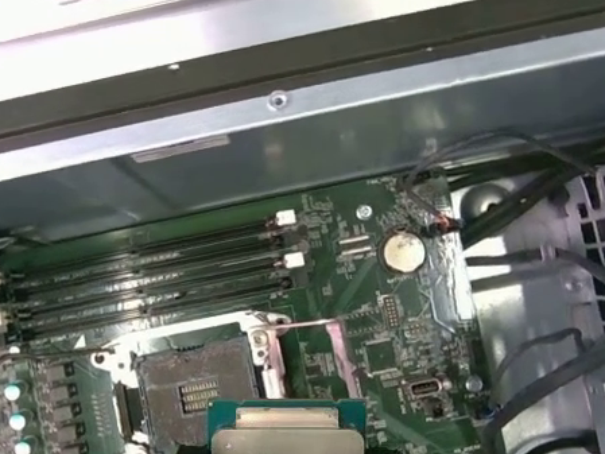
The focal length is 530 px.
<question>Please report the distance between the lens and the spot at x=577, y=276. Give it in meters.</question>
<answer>Roughly 0.285 m</answer>
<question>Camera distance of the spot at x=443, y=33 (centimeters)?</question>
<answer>Roughly 12.8 cm</answer>
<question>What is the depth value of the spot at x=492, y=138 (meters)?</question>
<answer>Roughly 0.256 m</answer>
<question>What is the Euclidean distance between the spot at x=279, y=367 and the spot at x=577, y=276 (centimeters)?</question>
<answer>Roughly 16.1 cm</answer>
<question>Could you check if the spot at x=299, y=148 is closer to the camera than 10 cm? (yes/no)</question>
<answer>No</answer>
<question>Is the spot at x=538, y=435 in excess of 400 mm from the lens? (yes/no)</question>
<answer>No</answer>
